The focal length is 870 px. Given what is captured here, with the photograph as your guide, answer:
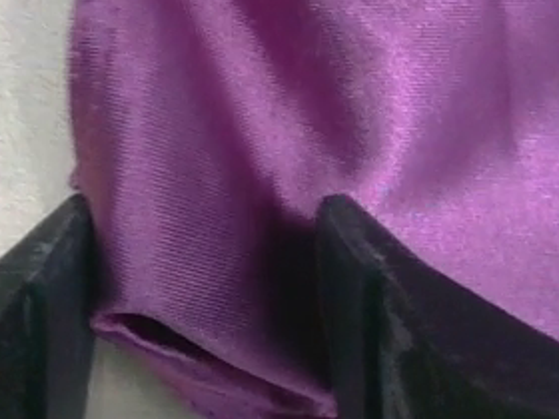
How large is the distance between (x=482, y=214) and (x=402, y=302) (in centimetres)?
6.8

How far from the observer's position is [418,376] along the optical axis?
8.7cm

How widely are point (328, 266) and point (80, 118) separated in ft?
0.16

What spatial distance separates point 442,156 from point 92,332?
68 millimetres

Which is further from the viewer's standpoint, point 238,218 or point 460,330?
point 238,218

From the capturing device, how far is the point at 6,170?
15.0 cm

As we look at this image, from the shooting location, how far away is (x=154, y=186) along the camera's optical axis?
144 mm

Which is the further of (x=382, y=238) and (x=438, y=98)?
(x=438, y=98)

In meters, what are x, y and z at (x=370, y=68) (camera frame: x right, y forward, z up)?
(0.015, 0.147, 0.024)

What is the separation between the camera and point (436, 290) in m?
0.10

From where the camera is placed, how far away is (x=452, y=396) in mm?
75

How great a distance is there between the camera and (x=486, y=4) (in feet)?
0.50

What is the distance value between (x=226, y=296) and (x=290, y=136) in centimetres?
2.9

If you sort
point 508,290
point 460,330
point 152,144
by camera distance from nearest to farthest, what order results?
point 460,330 → point 152,144 → point 508,290

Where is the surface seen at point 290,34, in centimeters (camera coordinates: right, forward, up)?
(0.2, 14.7, 3.0)

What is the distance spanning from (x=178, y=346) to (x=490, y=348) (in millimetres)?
78

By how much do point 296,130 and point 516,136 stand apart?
0.04 meters

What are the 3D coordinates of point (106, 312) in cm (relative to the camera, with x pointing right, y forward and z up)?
(-2.9, 14.7, -1.7)

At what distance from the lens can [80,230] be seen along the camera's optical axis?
130mm

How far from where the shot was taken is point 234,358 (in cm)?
15.1

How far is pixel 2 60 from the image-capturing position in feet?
0.48

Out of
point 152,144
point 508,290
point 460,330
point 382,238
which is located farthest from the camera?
point 508,290

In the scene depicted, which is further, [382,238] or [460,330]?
[382,238]
